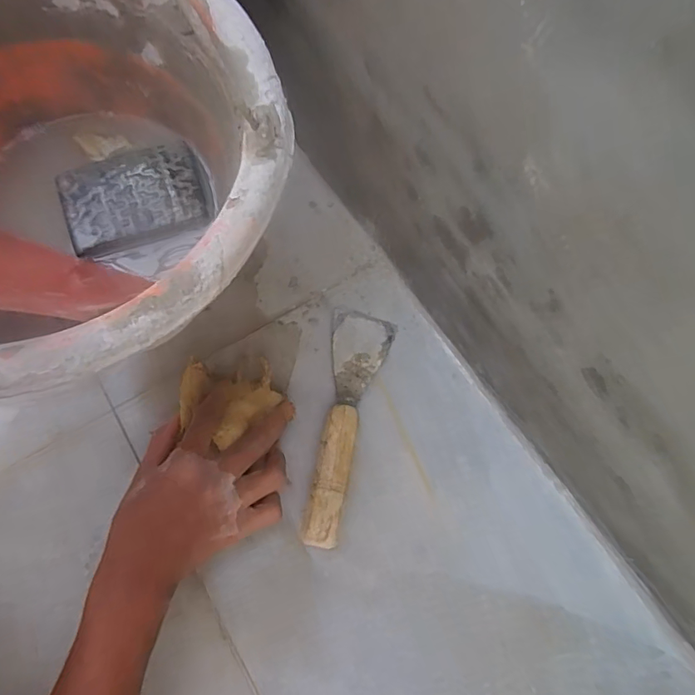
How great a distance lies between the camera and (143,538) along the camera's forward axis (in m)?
0.34

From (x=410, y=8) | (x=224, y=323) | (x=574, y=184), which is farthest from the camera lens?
(x=224, y=323)

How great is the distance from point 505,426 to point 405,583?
0.17 metres

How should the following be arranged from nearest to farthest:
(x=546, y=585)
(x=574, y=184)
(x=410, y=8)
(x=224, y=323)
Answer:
(x=574, y=184), (x=410, y=8), (x=546, y=585), (x=224, y=323)

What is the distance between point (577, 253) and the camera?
0.964ft

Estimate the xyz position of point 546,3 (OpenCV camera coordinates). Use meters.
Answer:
(0.092, -0.159, 0.225)

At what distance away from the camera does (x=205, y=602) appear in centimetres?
41.5

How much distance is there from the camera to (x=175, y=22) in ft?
0.91

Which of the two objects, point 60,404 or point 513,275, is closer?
point 513,275

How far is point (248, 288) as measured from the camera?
1.685 ft

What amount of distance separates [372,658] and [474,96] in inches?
16.64

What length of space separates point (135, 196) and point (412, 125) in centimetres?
20.5

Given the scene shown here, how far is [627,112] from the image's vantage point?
0.22 m

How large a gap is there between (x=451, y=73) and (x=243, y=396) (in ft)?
0.97

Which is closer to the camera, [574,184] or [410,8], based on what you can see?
[574,184]

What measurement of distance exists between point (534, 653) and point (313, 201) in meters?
0.49

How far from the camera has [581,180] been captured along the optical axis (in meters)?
0.26

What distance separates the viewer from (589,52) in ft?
0.72

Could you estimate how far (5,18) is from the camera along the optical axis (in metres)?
0.28

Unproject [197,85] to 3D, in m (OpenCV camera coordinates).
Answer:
(-0.090, -0.158, 0.292)

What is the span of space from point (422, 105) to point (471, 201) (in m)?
0.07

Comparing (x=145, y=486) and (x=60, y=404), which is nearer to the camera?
(x=145, y=486)

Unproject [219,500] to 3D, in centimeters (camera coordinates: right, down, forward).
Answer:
(-9.7, 11.6, 36.7)
